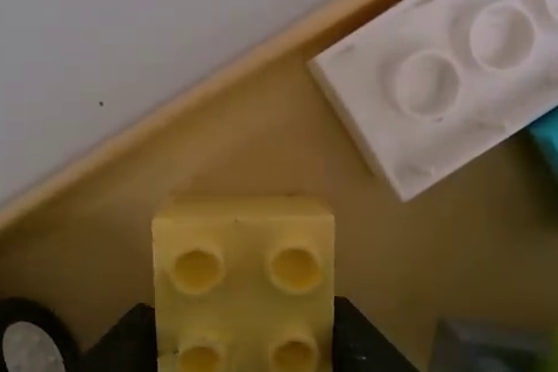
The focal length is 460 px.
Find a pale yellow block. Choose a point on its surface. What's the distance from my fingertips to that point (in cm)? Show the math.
Where the fingertips would meet: at (241, 326), depth ≈ 9.5 cm
Pale yellow block: at (244, 264), depth ≈ 7.9 cm
Forward = object depth − fingertip depth = 7.9 − 9.5 = -1.6 cm
Right of the fingertips ≈ 0.0 cm
Down from the fingertips ≈ -1.7 cm
Distance = √(forward² + right² + down²) = √((-1.6)² + 0.0² + (-1.7)²) = 2.3 cm
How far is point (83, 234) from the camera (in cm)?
9.9
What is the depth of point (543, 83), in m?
0.085
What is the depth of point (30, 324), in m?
0.090
